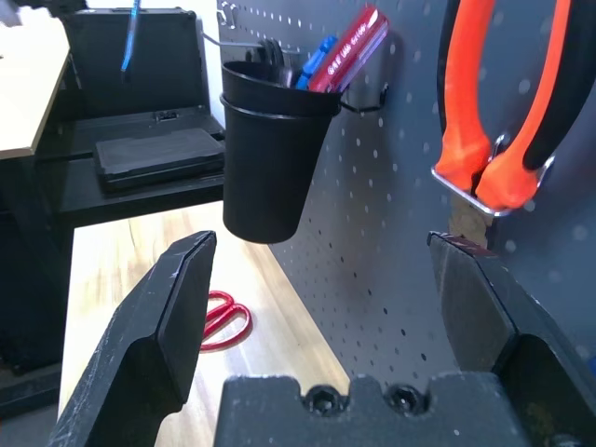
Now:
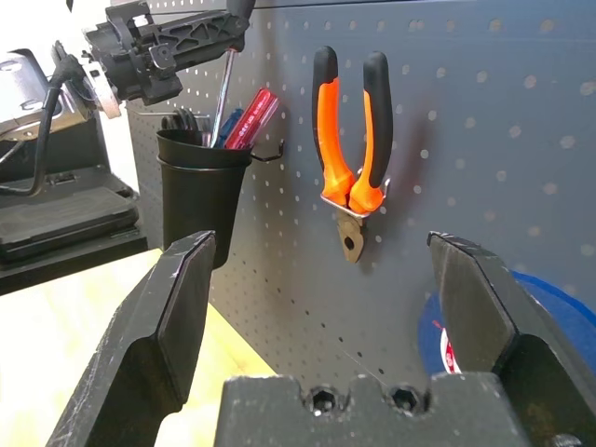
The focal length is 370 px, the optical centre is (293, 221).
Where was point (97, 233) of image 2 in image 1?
[188, 173]
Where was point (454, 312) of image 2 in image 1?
on the gripper
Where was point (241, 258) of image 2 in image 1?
[317, 226]
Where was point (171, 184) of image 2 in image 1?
[234, 132]
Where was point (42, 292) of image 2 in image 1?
[125, 227]
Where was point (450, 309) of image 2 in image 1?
on the gripper
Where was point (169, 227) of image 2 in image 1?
[230, 185]
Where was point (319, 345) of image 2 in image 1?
[395, 352]
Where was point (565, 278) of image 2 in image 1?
out of view
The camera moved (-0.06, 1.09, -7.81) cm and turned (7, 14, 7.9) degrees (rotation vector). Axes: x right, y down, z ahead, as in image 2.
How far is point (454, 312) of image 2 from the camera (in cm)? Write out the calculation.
Same point in image 1: it moves with the camera, so can't triangulate
Estimated depth ≈ 10.5 cm
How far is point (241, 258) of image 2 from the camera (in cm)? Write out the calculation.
Same point in image 1: (317, 226)
Lens distortion: small
With the camera's turn undone = (317, 226) rotated by (-7, -14, -7.9) degrees = (229, 275)
Shift in y = 275 − 258 = 17 px
Pixels from centre = 275 − 221 = 54 px
Depth = (focal length × move down − pixels from centre × move ahead) / shift = (370 × 1.09 − 54 × (-7.81)) / 17 = (403.3 − (-421.74)) / 17 = 825.04 / 17 = 48.5 cm
